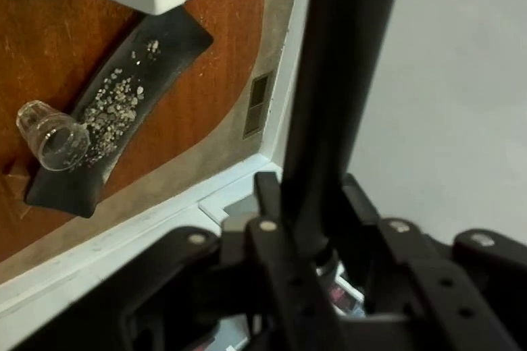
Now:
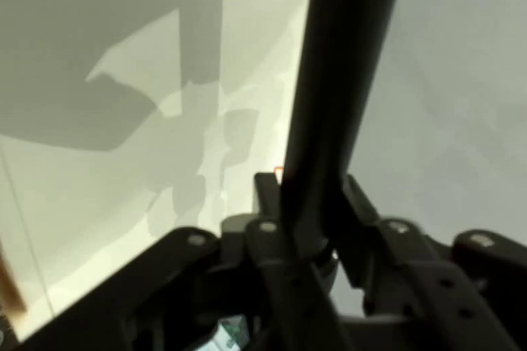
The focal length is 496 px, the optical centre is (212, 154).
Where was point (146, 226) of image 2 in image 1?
out of view
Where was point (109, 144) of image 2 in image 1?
out of view
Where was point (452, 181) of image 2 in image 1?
[485, 59]
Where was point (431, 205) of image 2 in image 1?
[465, 90]
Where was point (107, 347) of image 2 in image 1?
on the gripper
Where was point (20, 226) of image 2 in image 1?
out of view
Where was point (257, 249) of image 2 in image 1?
on the gripper
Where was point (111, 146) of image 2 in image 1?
out of view
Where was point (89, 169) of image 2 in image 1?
out of view
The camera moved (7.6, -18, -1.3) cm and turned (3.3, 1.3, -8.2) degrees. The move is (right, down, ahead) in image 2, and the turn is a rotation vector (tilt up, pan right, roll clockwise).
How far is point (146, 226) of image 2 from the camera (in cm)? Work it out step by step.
Same point in image 1: out of view, so can't triangulate
Depth ~ 26.3 cm
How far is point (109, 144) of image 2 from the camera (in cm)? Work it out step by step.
Same point in image 1: out of view, so can't triangulate
Depth ~ 20.9 cm
